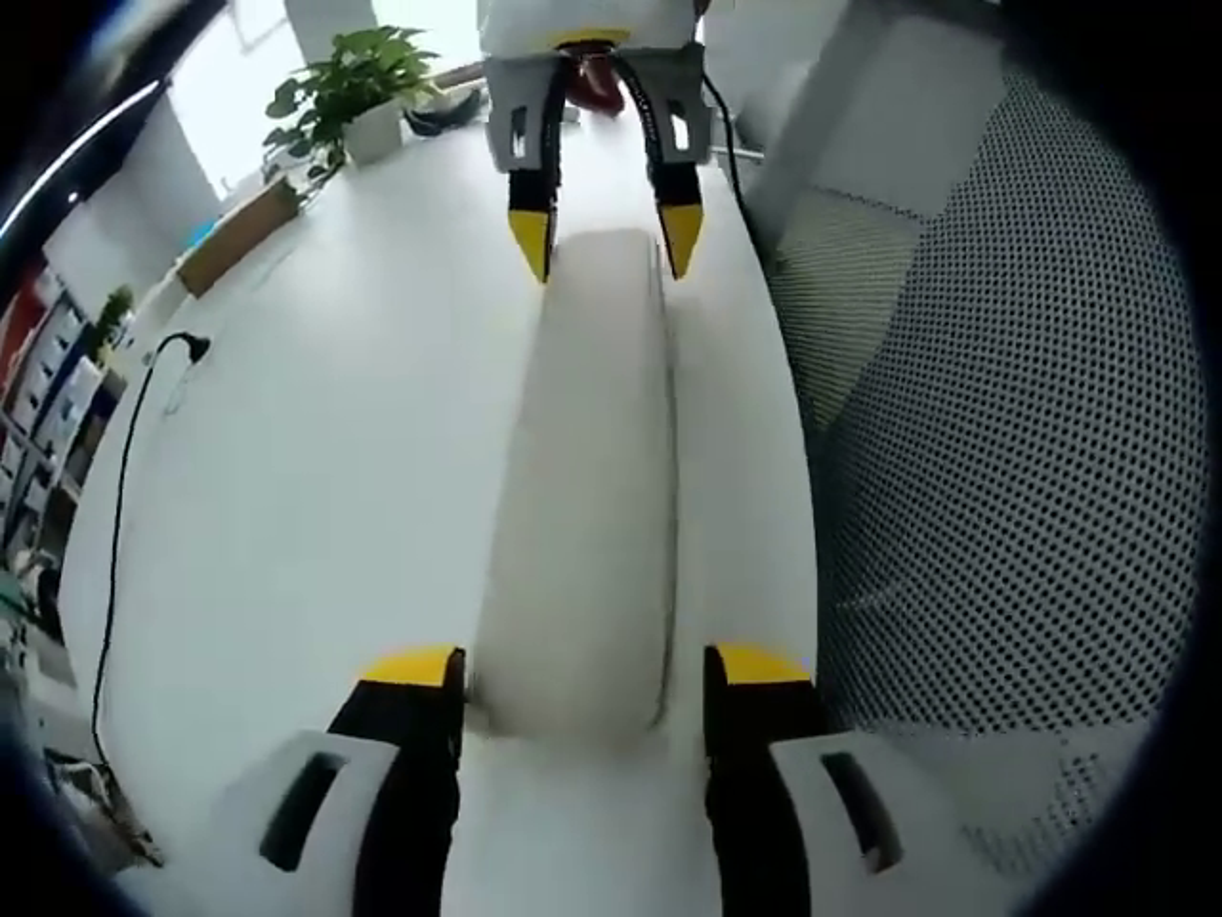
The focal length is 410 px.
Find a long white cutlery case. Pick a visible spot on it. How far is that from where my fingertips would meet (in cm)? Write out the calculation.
Where the fingertips would meet: pixel (591, 619), depth ≈ 12.4 cm
Long white cutlery case: pixel (583, 459), depth ≈ 13.0 cm
Forward = object depth − fingertip depth = 13.0 − 12.4 = 0.6 cm
Right of the fingertips ≈ -0.2 cm
Down from the fingertips ≈ -5.2 cm
Total distance = √(forward² + right² + down²) = √(0.6² + (-0.2)² + (-5.2)²) = 5.2 cm
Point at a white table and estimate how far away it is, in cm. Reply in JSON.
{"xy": [325, 478], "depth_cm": 17.6}
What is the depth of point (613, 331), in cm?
16.7
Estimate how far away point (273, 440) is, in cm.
19.7
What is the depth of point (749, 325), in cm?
19.2
